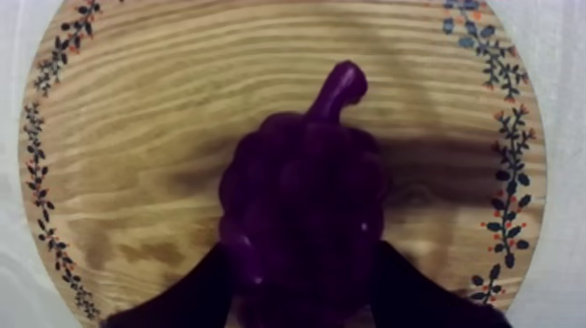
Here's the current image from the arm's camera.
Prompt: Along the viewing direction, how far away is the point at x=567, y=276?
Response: I'd say 14.9 cm.

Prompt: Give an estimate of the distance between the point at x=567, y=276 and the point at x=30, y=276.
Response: My estimate is 42.9 cm.

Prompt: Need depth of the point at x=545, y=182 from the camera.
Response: 13.9 cm or so.

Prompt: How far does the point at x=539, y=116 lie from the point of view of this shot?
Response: Roughly 13.4 cm.

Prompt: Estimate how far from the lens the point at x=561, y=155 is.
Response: It's roughly 13.6 cm from the lens.

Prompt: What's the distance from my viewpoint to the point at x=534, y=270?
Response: Close to 15.3 cm.

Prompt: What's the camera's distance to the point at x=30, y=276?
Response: It's about 23.5 cm away.

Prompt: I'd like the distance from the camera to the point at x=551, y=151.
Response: That's 13.7 cm.

